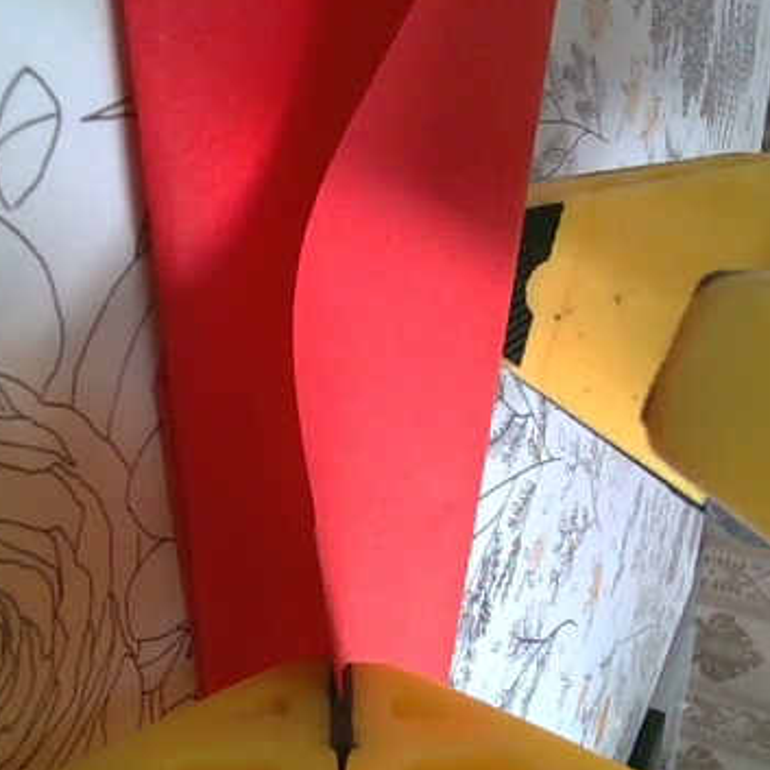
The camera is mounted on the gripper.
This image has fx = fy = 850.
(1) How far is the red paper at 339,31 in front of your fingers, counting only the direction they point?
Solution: Approx. 2.7 centimetres.
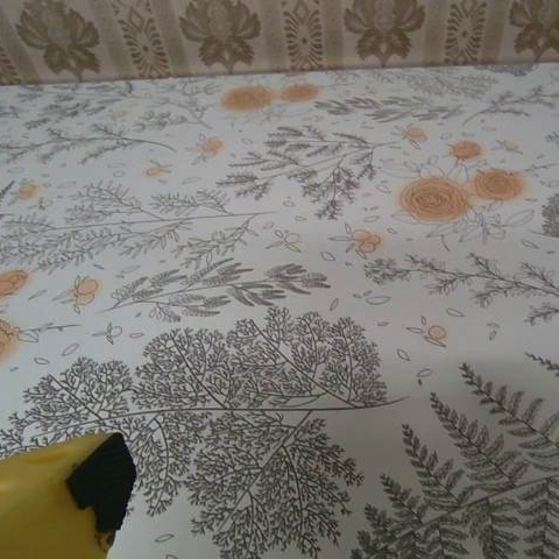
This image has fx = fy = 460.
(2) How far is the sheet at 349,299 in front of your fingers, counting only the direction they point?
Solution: Approx. 12.5 centimetres.
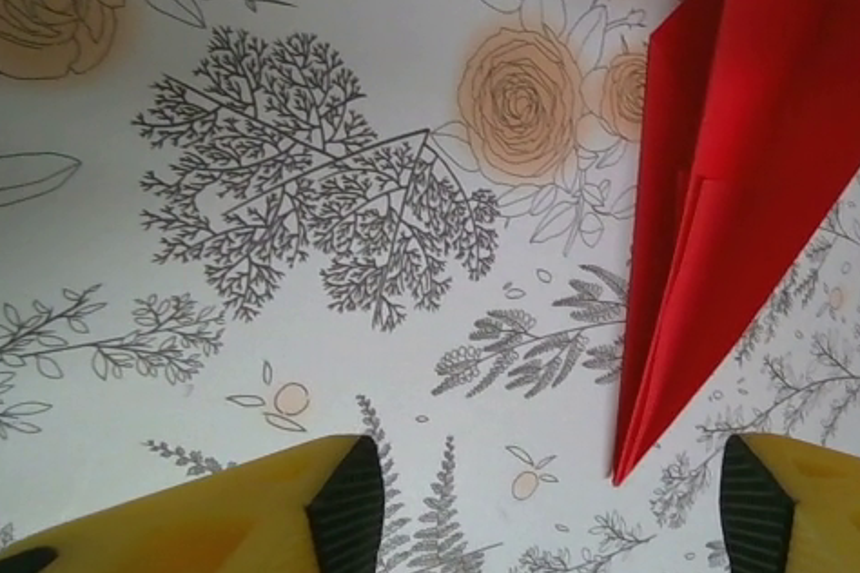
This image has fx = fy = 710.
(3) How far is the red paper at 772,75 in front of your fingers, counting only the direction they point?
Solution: Approx. 14.2 centimetres.
